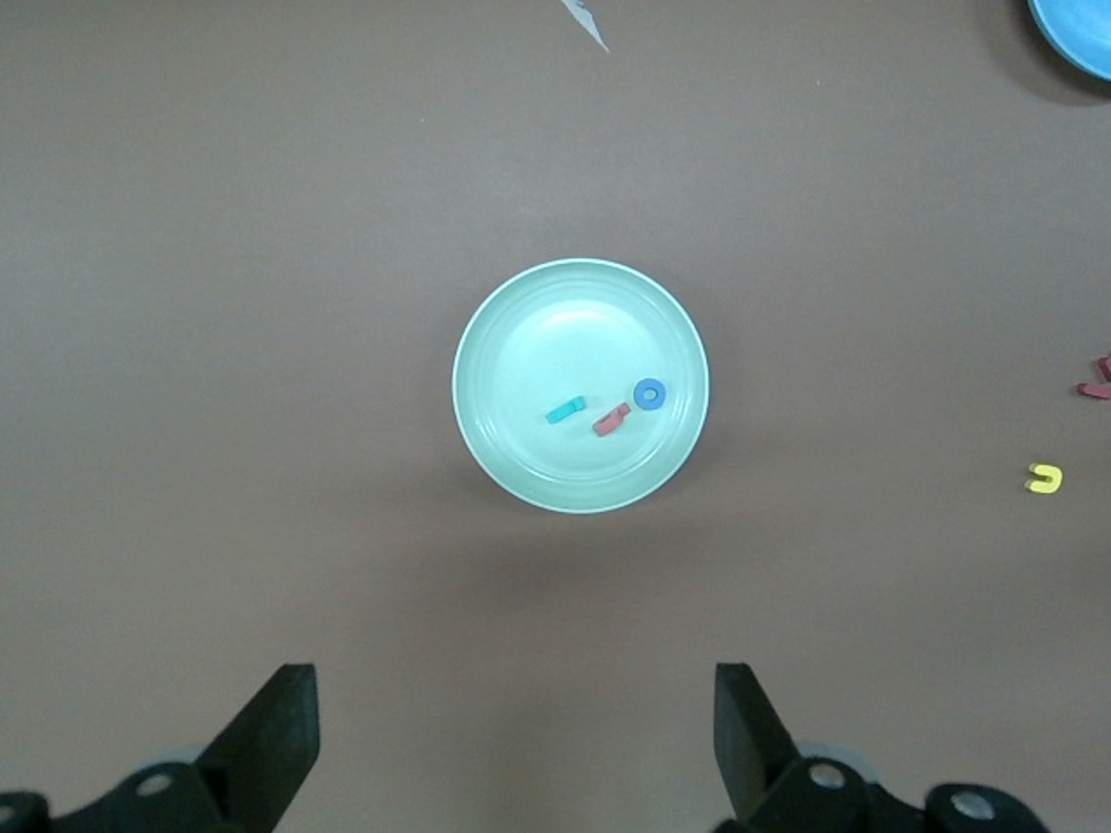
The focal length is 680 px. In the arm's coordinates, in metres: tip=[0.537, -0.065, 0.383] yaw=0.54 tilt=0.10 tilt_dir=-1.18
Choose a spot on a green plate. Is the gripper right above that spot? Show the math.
Green plate: pixel (584, 328)
Going straight down, the gripper lands at: (555, 411)
Gap right in the image ≈ 0.022 m
Gap up in the image ≈ 0.065 m
Image right, in the arm's axes = (cos(yaw), sin(yaw)) = (cos(0.54), sin(0.54)) = (0.858, 0.514)
Image up, in the arm's axes = (-sin(yaw), cos(yaw)) = (-0.514, 0.858)
Move = gap right × image right + gap up × image up = 0.022 × (0.858, 0.514) + 0.065 × (-0.514, 0.858) = (-0.015, 0.067) m
Goal = tip + move = (0.537, -0.065) + (-0.015, 0.067) = (0.522, 0.002) m
Length of the move = √((-0.015)² + 0.067²) = 0.069 m
Lined up (within 0.02 m)? 0.069 ≥ 0.02, so no
